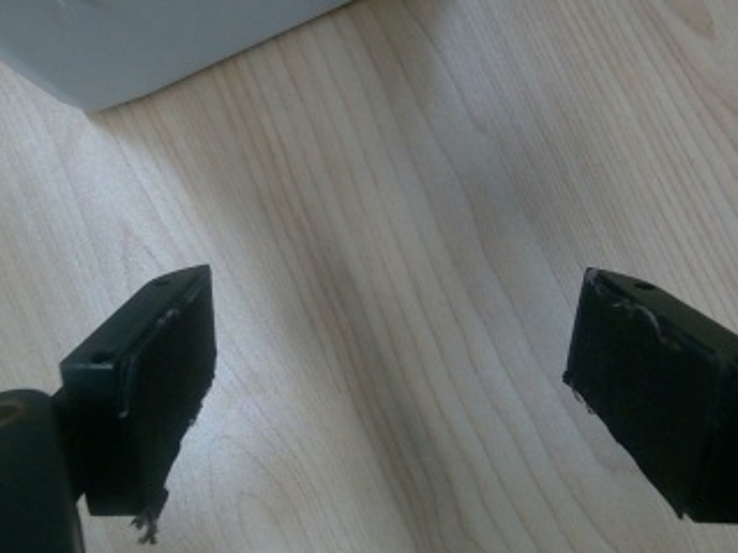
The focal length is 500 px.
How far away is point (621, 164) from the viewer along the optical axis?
0.609ft

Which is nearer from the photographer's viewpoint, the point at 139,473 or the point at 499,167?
the point at 139,473

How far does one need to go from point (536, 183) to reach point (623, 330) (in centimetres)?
10.6

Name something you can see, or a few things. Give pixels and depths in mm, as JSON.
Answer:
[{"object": "box", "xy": [141, 44], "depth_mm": 138}]

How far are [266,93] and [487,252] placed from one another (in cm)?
9.6

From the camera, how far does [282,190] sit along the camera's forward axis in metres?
0.173

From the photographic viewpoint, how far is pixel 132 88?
6.19 inches

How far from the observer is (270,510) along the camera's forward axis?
0.169 metres

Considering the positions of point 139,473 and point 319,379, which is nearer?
point 139,473

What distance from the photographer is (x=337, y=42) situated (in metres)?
0.177

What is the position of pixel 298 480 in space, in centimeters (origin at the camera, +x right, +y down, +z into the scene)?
(-2.4, 7.0, 17.0)

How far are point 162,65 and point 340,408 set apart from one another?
126 mm

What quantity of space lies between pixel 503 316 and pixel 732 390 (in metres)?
0.113

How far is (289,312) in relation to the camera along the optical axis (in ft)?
0.564

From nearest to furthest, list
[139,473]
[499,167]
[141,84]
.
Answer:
[139,473] < [141,84] < [499,167]

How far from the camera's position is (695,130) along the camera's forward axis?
0.620 ft

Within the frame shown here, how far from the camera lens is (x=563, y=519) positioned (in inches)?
7.03

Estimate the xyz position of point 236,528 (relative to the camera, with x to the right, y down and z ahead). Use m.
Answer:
(-0.045, 0.086, 0.167)
